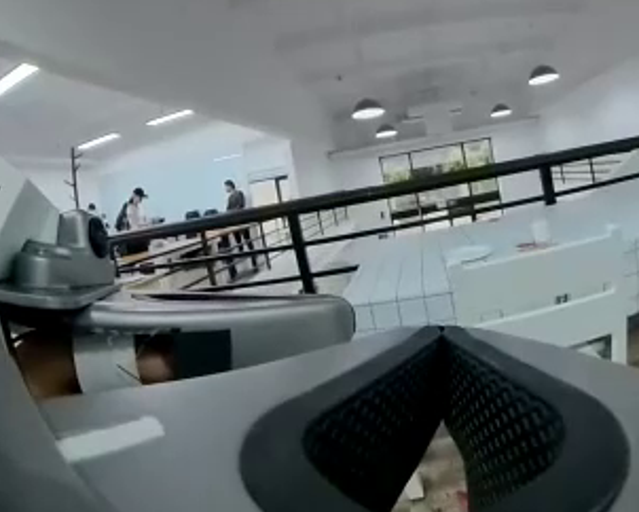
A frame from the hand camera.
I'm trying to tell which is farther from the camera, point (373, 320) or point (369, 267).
Point (369, 267)

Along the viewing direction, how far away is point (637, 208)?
Approximately 762mm

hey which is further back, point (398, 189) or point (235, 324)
Point (398, 189)

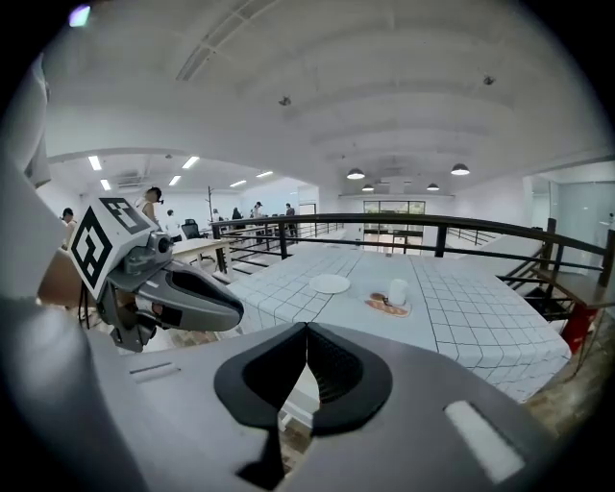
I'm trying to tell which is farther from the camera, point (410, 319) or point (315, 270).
Point (315, 270)

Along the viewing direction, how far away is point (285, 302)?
Approximately 433mm

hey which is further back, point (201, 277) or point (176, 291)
Point (201, 277)

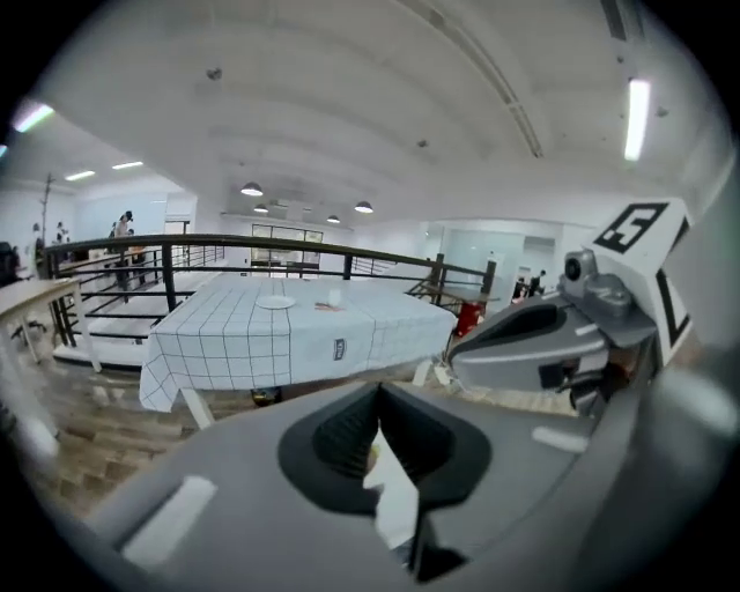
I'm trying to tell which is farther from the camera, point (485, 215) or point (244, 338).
Point (485, 215)

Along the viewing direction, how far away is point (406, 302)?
Approximately 963mm

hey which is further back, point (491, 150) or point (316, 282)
Point (491, 150)

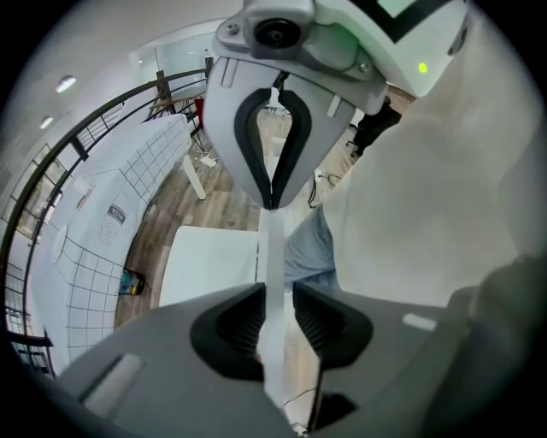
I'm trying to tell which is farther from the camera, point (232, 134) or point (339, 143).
Point (339, 143)

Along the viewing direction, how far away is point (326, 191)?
Approximately 1335mm

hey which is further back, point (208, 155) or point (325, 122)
Point (208, 155)

